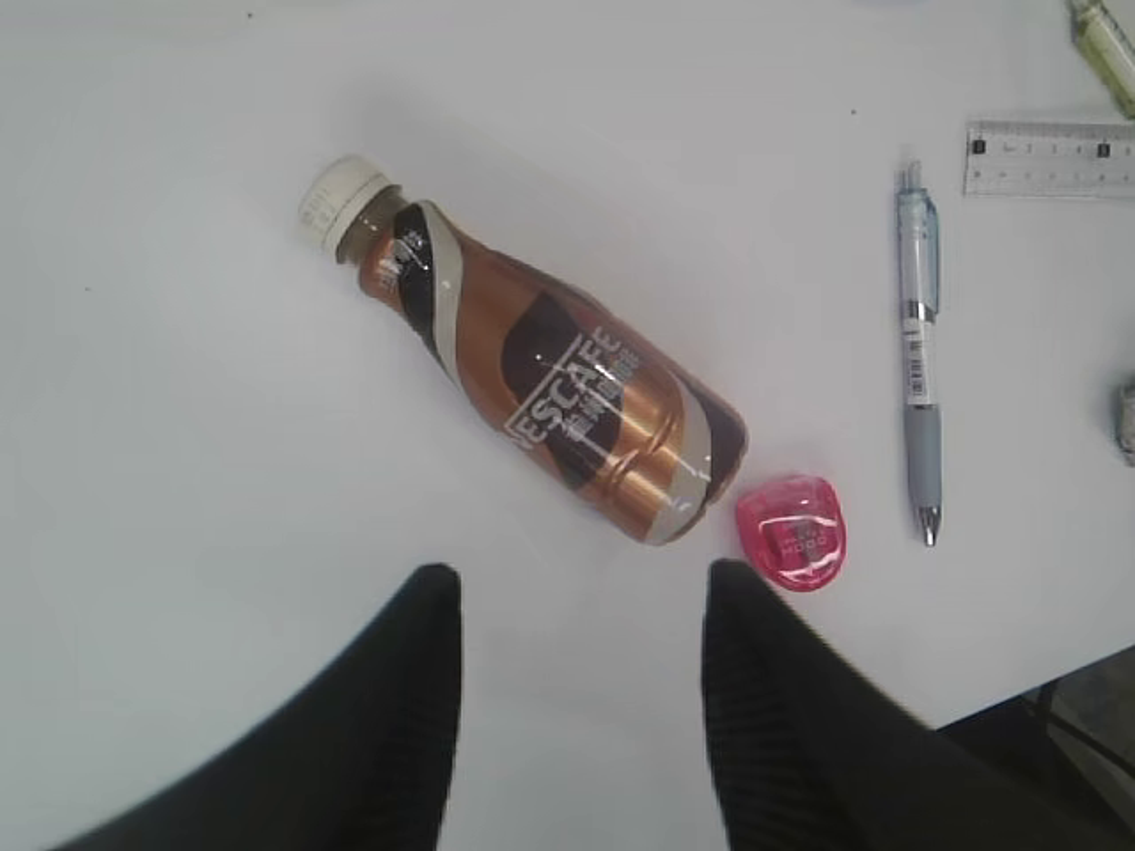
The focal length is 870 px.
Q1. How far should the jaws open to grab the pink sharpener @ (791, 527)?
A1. ~3.9cm.

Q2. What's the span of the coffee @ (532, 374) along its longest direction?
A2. ~16.5cm.

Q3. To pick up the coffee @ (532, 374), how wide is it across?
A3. ~4.9cm.

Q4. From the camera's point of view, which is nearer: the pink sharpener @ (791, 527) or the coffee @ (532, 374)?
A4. The coffee.

